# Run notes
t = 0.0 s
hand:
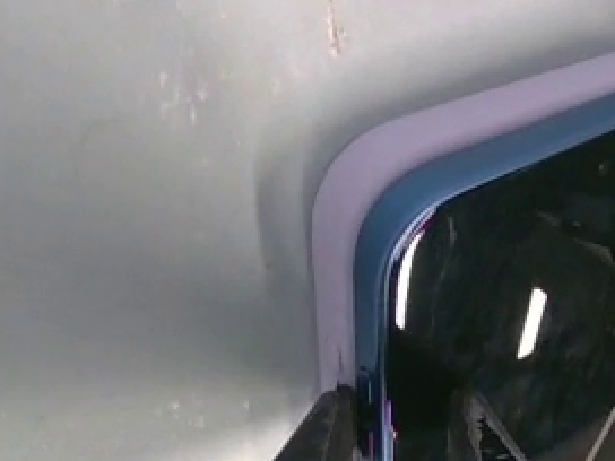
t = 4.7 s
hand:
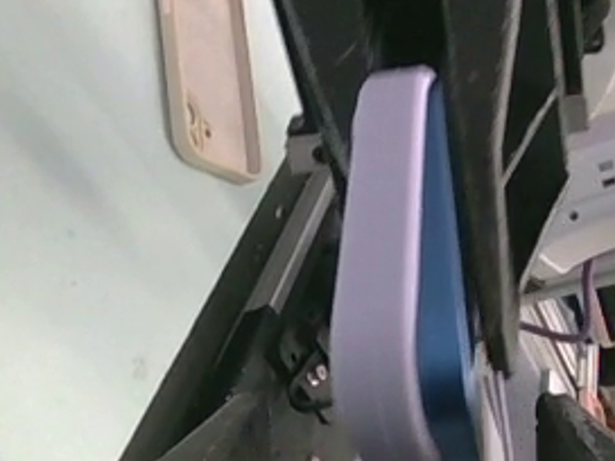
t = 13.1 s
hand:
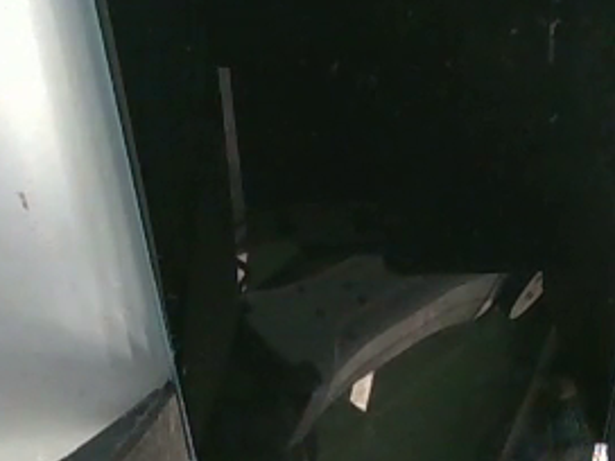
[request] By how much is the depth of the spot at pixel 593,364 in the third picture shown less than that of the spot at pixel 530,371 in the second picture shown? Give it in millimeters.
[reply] 791 mm
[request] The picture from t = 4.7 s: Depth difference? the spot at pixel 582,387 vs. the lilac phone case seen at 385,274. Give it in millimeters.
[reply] 946 mm
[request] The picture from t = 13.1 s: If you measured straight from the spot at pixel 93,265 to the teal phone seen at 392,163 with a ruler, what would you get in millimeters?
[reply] 46 mm
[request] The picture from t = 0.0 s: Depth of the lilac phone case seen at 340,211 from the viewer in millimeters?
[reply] 127 mm
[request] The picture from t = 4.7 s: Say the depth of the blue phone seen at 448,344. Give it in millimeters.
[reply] 119 mm
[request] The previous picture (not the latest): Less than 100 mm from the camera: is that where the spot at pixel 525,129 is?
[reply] no
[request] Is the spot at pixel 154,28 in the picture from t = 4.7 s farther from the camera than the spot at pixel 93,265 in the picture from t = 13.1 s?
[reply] yes
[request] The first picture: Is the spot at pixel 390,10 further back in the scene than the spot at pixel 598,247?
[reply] no
